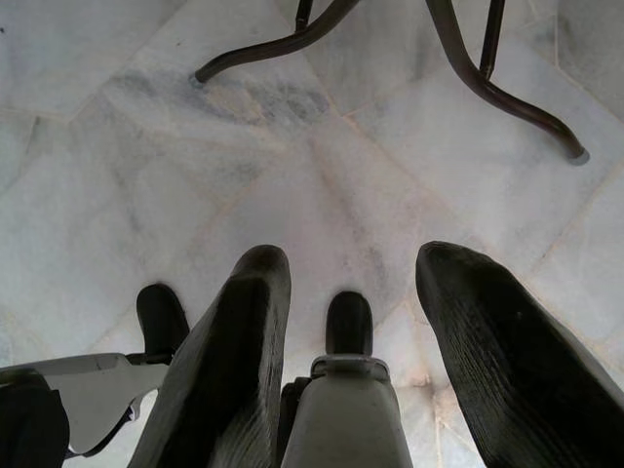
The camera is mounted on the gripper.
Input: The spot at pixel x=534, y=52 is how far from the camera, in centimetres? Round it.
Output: It's 64 centimetres away.
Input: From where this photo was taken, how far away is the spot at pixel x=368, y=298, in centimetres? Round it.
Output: 63 centimetres or so.
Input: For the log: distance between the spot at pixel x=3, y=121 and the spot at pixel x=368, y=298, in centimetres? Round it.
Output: Looks like 72 centimetres.
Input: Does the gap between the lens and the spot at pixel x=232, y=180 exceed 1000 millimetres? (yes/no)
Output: no
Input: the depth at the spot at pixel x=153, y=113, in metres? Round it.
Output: Around 0.69 metres.
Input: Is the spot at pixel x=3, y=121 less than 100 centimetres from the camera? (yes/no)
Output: yes
